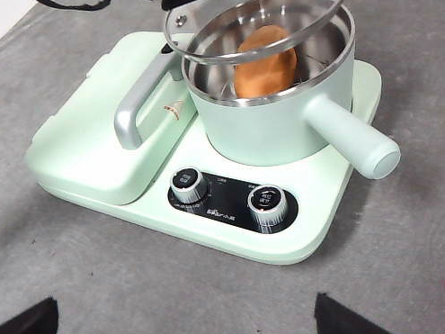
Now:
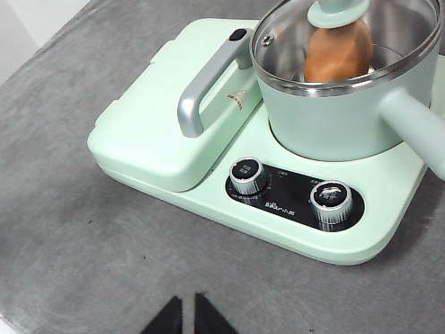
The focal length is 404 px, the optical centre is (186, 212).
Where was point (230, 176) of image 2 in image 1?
[171, 186]
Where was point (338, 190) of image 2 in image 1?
[273, 193]
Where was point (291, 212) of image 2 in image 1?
[232, 218]
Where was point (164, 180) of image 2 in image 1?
[106, 194]
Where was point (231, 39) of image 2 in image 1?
[163, 51]
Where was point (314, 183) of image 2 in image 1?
[251, 188]
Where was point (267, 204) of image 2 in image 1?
[209, 211]
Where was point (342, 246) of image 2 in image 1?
[282, 246]
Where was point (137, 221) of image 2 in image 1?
[82, 238]
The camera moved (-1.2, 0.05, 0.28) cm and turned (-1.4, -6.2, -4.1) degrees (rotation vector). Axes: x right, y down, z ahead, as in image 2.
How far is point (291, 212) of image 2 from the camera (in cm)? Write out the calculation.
Same point in image 1: (232, 218)
Lens distortion: small
Without the rotation = (232, 218) rotated by (1.4, 6.2, 4.1) degrees = (277, 213)
Shift in x = 277 - 291 = -14 px
Pixels from centre = 277 - 186 = 91 px
Depth = (focal length × move right - pixels from centre × move ahead) / shift = (404 × (-1.2) - 91 × 0.28) / (-14) = (-484.8 - 25.48) / (-14) = -510.28 / (-14) = 36.4 cm
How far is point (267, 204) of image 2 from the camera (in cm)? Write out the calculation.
Same point in image 1: (209, 211)
Lens distortion: small
Without the rotation = (209, 211) rotated by (1.4, 6.2, 4.1) degrees = (254, 204)
Shift in x = 254 - 267 = -13 px
Pixels from centre = 254 - 186 = 68 px
Depth = (focal length × move right - pixels from centre × move ahead) / shift = (404 × (-1.2) - 68 × 0.28) / (-13) = (-484.8 - 19.04) / (-13) = -503.84 / (-13) = 38.8 cm
